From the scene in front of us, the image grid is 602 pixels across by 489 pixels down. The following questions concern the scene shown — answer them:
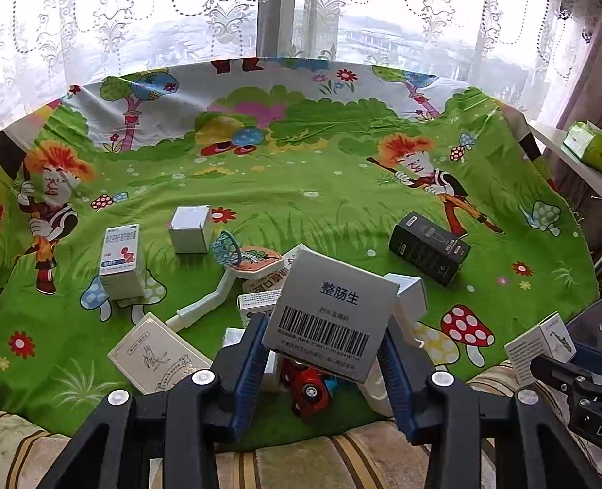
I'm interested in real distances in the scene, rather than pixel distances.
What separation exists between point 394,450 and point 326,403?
2.37 inches

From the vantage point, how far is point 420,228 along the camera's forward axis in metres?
0.308

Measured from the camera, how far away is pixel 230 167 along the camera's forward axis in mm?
453

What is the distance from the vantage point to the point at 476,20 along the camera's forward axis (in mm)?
491

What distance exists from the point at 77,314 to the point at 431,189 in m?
0.505

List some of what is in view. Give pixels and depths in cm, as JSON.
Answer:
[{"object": "green cartoon cloth", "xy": [277, 198], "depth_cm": 39.6}, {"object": "barcode box", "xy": [333, 309], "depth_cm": 10.0}]

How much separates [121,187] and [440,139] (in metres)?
0.562

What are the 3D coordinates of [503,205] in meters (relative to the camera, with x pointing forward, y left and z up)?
(0.383, -0.310, 0.060)

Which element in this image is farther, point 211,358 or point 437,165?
point 437,165

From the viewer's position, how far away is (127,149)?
440 millimetres

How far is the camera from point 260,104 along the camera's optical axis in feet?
1.713

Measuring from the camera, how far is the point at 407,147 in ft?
1.652

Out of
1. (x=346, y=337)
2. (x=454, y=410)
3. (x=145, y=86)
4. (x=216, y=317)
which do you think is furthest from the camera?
(x=145, y=86)

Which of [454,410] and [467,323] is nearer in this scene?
[454,410]

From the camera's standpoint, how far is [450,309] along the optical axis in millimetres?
281

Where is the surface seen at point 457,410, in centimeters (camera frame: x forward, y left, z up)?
(6.0, -3.9, -4.2)

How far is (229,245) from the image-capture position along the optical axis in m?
0.261

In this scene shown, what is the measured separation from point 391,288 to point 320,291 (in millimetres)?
25
